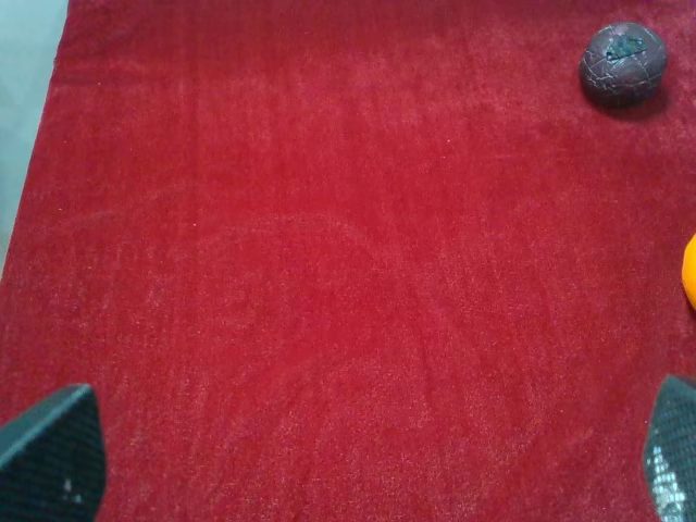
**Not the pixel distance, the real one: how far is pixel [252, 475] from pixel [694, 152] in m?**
0.375

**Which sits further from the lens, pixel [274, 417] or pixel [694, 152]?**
pixel [694, 152]

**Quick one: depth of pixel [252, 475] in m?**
0.363

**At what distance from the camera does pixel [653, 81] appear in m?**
0.475

